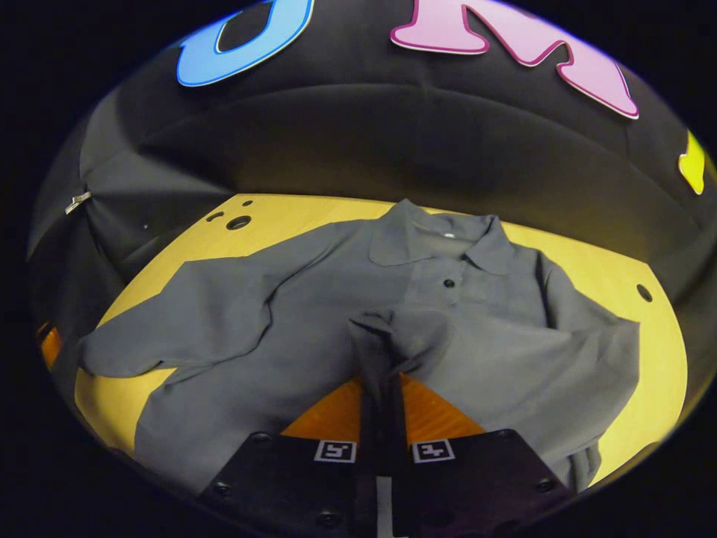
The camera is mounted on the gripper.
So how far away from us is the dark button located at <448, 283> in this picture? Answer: 277 mm
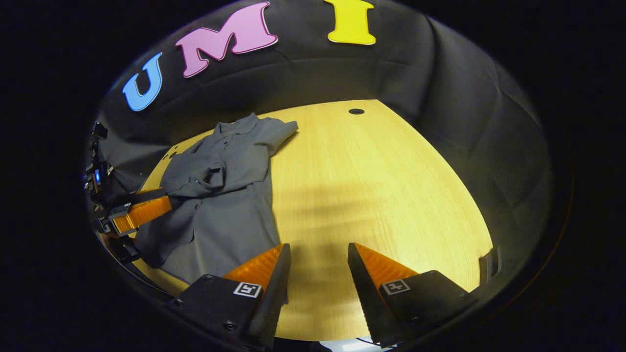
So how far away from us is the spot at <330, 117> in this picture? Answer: 457 mm
